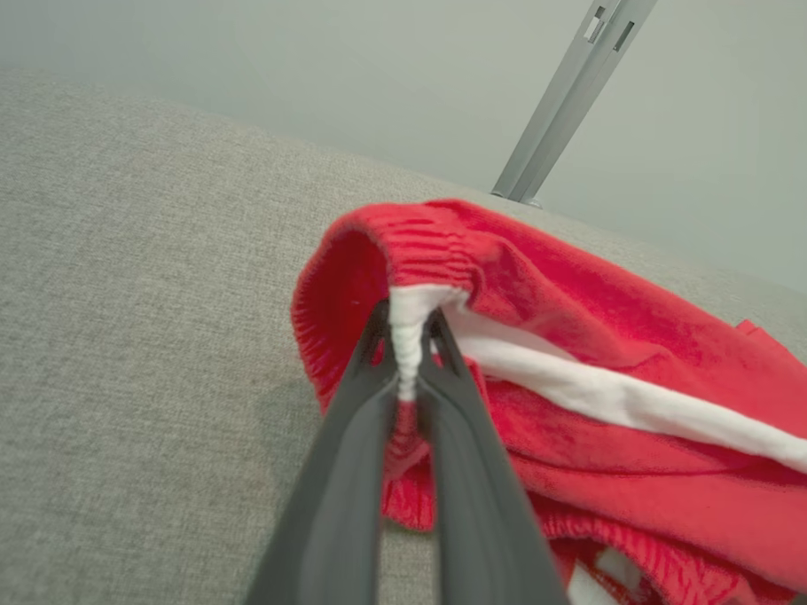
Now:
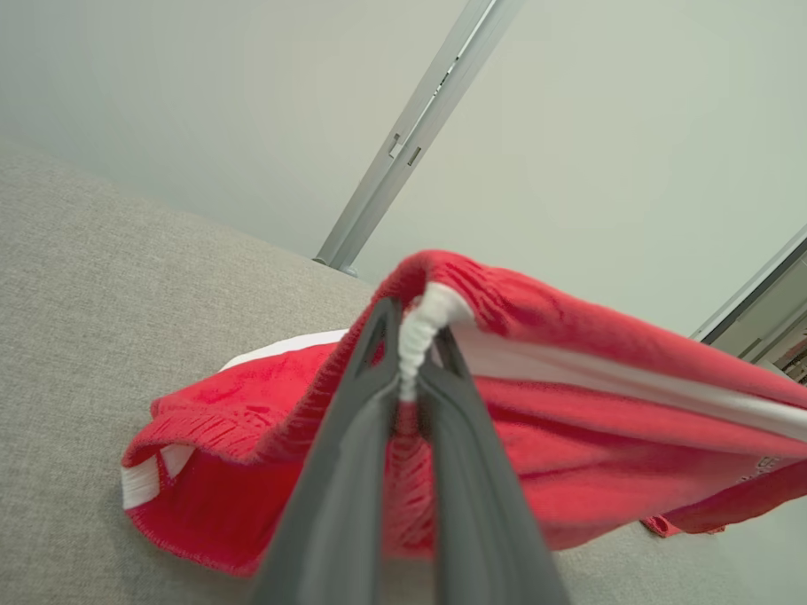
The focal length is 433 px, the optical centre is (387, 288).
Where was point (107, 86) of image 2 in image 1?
[243, 17]
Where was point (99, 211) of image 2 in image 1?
[253, 169]
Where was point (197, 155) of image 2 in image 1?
[348, 84]
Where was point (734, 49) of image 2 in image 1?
out of view
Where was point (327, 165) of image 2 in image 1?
[506, 68]
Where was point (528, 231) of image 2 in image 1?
[794, 122]
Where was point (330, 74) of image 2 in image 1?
out of view
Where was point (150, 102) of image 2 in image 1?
[290, 27]
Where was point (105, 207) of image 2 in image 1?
[259, 162]
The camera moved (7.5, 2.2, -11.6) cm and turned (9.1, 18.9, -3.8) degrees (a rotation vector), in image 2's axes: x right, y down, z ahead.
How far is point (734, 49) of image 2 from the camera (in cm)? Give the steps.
Match in image 1: out of view, so can't triangulate
Estimated depth: about 78.2 cm
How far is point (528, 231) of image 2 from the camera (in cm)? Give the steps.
Match in image 1: (794, 122)
Lens distortion: too large to triangulate
Estimated depth: about 89.7 cm
